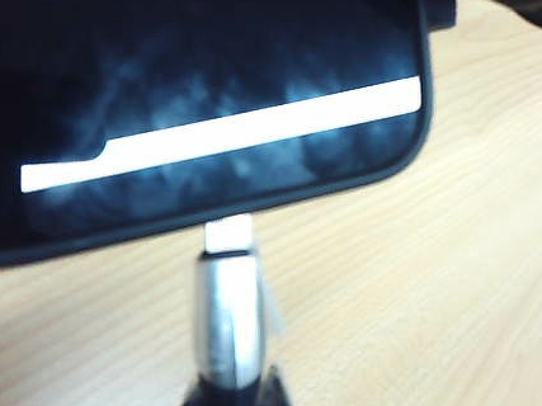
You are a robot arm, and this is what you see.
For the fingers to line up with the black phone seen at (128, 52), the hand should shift 13 mm to the left.
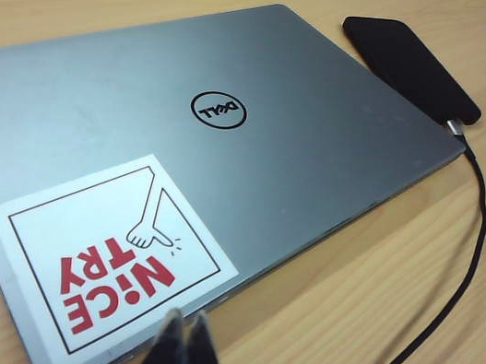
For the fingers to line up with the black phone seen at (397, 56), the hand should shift 177 mm to the right.
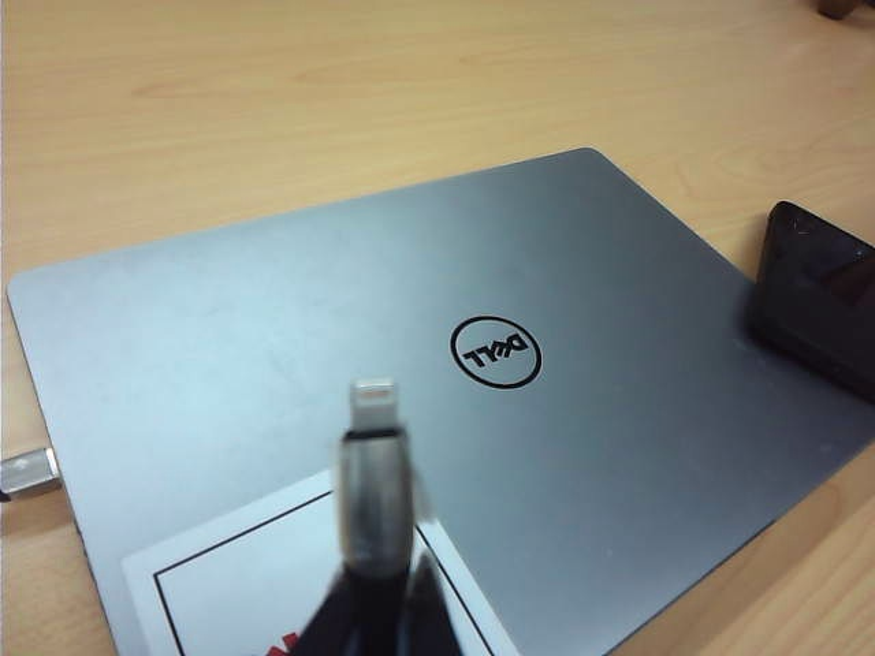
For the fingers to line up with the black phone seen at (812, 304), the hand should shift 208 mm to the right.
